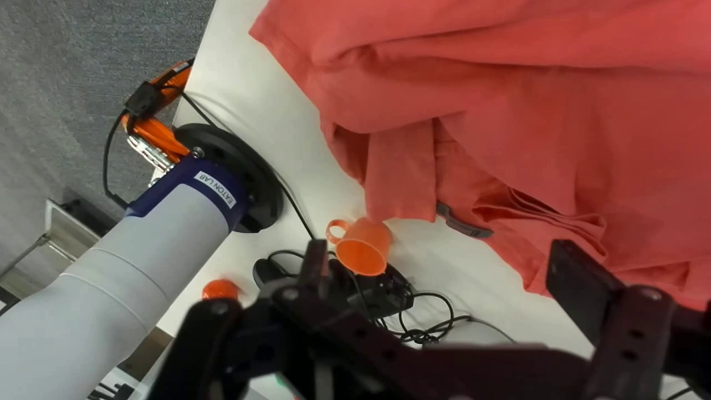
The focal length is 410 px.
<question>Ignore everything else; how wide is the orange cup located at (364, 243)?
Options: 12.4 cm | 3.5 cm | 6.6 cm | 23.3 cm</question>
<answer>6.6 cm</answer>
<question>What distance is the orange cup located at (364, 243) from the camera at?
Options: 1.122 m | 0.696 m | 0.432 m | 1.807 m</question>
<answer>0.432 m</answer>
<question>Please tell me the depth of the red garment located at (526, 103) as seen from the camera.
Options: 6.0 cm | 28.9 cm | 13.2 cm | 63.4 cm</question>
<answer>28.9 cm</answer>
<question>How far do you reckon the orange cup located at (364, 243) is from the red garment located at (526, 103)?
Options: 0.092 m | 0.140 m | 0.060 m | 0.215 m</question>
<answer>0.215 m</answer>
